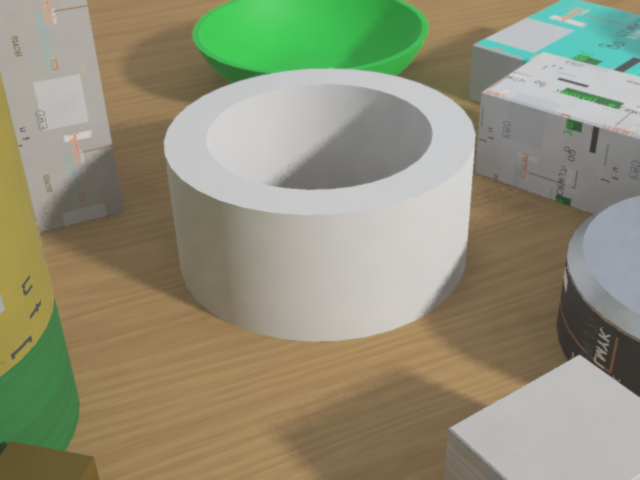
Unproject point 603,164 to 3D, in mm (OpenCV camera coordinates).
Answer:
(104, -28, 333)

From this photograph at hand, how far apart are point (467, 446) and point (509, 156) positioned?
0.571 ft

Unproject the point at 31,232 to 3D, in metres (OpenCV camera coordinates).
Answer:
(-0.072, -0.002, 0.227)

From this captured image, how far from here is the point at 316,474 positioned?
0.245 m

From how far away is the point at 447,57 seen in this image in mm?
475

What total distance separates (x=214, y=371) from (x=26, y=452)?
0.070 m

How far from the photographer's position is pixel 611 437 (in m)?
0.211

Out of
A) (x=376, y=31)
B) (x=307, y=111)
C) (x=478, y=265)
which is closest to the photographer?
(x=478, y=265)

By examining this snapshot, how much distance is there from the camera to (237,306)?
0.292 meters

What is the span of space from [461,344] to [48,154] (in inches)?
6.44

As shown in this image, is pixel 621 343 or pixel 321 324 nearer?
pixel 621 343

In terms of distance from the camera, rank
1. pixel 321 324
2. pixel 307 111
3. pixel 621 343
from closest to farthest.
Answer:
pixel 621 343 < pixel 321 324 < pixel 307 111

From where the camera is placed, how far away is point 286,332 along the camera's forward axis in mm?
290

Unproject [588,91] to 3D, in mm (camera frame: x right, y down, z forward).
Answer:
(104, -57, 350)

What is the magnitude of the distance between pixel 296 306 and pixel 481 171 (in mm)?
125

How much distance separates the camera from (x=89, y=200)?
0.347 metres

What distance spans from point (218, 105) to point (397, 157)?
69 millimetres

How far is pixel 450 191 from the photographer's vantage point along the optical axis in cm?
28.2

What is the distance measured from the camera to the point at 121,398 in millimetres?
271

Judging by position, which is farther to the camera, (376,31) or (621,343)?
(376,31)

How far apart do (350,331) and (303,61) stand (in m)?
0.214

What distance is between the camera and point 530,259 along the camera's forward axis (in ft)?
1.062

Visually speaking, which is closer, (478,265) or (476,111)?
(478,265)
